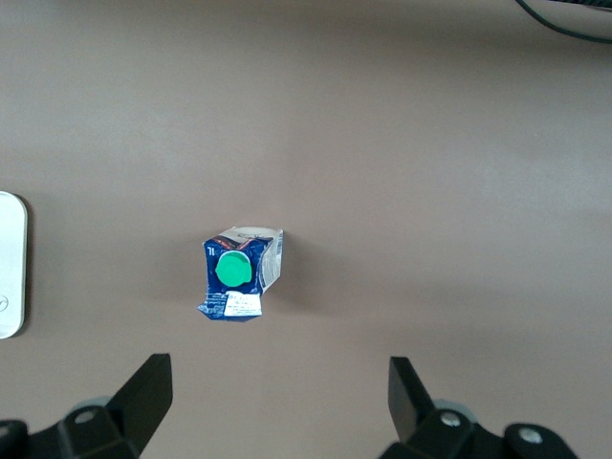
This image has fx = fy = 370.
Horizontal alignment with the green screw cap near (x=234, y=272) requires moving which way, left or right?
left

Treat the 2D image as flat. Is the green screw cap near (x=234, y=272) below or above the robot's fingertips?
above

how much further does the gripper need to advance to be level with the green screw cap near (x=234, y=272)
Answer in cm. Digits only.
18.3

